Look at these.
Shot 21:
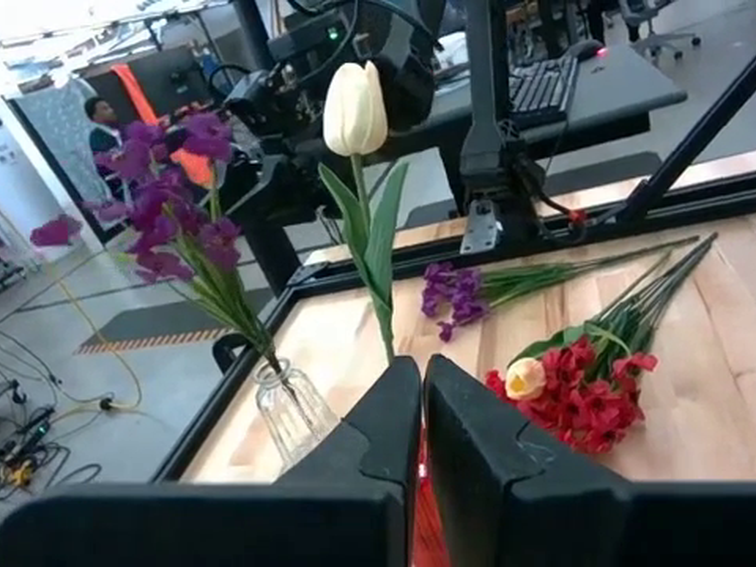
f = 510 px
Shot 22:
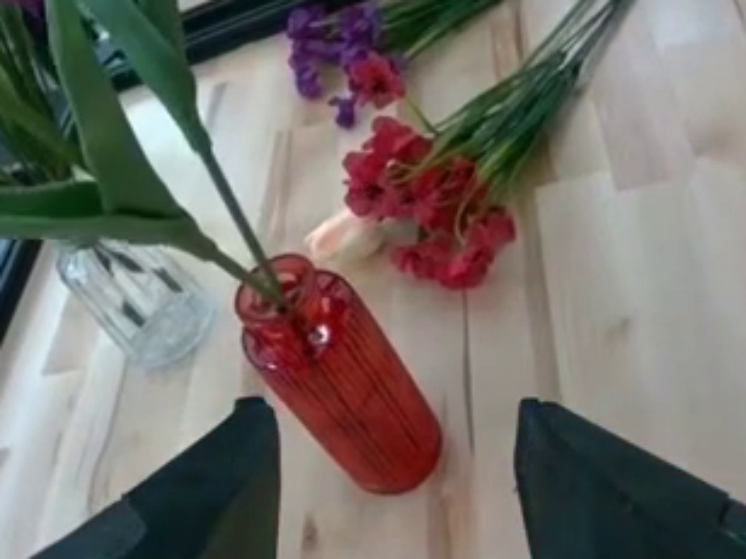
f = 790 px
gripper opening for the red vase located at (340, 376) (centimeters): 4.9
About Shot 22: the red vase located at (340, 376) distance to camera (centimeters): 31.4
